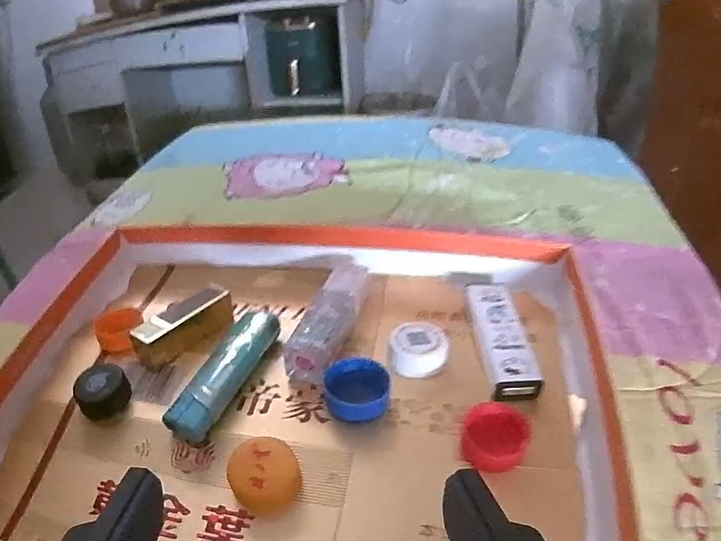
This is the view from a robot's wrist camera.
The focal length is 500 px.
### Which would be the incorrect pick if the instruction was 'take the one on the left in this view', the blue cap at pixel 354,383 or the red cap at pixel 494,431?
the red cap

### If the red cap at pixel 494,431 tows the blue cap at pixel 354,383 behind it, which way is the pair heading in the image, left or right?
right

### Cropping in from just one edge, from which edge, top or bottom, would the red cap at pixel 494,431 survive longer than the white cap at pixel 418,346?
top

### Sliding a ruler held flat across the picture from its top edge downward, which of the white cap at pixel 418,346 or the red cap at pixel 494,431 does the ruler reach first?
the white cap

